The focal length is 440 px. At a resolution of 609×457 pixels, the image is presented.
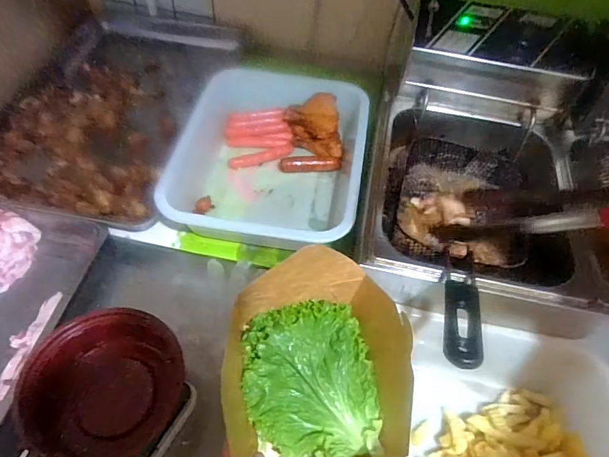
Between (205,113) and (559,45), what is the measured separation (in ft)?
1.838

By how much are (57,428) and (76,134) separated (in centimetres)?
51.4

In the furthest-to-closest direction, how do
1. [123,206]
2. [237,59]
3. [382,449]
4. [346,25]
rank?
[237,59], [346,25], [123,206], [382,449]

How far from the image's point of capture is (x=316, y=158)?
2.630 ft

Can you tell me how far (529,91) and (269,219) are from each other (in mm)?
455

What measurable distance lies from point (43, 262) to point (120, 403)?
274mm

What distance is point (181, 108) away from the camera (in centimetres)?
90.6

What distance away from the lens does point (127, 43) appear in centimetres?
107.2

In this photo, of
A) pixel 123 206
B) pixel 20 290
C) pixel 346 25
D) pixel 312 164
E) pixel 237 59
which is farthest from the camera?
pixel 237 59

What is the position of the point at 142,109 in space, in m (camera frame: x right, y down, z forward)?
(-0.325, -0.240, 0.878)

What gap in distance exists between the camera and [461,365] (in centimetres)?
39.2

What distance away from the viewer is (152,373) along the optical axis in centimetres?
54.1

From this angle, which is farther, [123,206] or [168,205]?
[123,206]

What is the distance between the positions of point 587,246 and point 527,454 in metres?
0.261

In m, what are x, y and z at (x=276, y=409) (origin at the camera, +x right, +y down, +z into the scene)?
(-0.028, 0.180, 0.439)

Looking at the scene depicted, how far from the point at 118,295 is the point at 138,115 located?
1.309 feet

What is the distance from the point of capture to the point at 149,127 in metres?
0.842

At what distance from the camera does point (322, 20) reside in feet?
3.149

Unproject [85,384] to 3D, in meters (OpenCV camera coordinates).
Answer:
(-0.258, 0.184, 0.517)

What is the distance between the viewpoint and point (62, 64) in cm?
92.3

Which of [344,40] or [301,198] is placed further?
[344,40]

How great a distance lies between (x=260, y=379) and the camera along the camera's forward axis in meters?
0.436

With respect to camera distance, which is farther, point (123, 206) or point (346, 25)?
point (346, 25)
